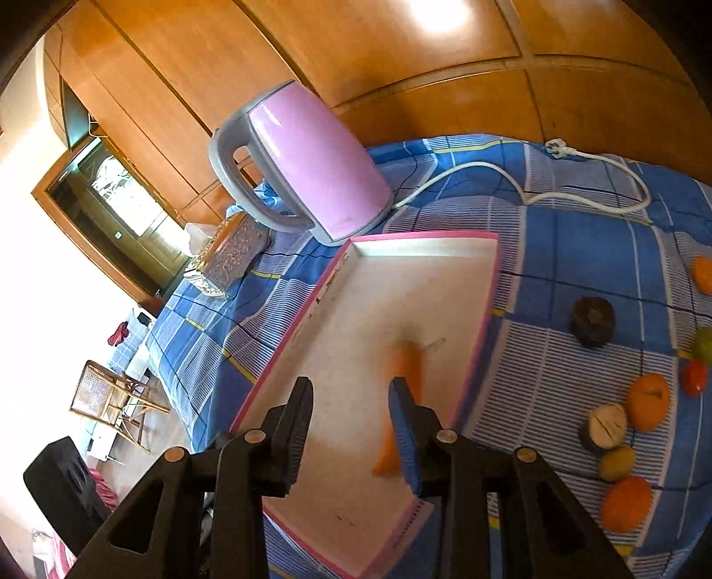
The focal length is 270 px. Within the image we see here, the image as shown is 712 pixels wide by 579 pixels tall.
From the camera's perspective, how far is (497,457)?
0.223 feet

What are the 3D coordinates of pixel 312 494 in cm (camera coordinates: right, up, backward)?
(-3.0, -15.0, -18.7)

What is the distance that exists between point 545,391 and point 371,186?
31.5 cm

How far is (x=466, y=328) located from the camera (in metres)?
0.212

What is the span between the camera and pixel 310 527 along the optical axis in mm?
167

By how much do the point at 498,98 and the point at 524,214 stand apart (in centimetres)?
22.3

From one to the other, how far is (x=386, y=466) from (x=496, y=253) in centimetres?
19.0

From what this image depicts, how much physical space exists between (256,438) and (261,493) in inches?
0.70

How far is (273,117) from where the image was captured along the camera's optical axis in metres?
0.254

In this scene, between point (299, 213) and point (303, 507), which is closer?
point (303, 507)

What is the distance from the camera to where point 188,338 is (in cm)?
51.4

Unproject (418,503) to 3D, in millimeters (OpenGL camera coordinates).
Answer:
(47, -131, -149)

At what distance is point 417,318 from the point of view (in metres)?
0.245

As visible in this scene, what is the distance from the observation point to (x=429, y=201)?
337 mm

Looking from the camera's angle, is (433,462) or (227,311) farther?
(227,311)

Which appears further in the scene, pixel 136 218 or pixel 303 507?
pixel 136 218

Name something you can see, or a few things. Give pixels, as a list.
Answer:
- orange carrot (407, 369)
- shallow pink-rimmed tray (487, 285)
- dark round fruit (594, 321)

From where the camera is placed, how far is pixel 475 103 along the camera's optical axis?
11.62 inches
